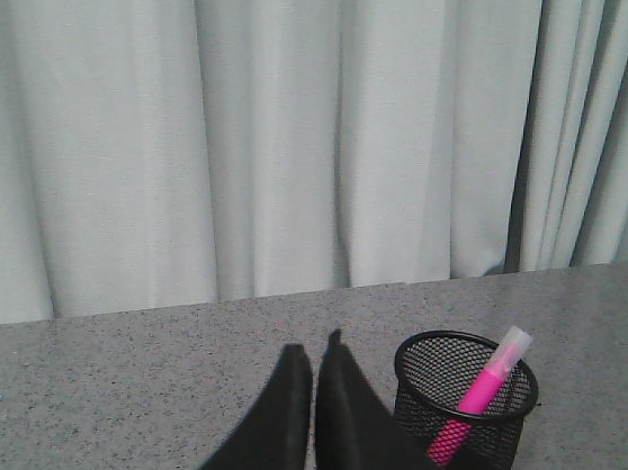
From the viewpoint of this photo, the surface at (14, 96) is 47.4cm away.
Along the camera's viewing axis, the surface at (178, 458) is 39.9cm out.
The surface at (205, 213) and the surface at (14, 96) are 19.0cm apart.
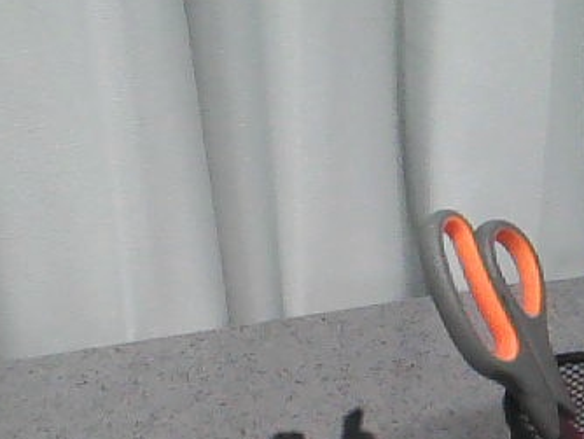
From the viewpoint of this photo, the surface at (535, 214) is 61.2cm away.
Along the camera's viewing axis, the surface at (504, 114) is 57.8cm out.
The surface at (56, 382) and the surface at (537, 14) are 37.9cm apart.
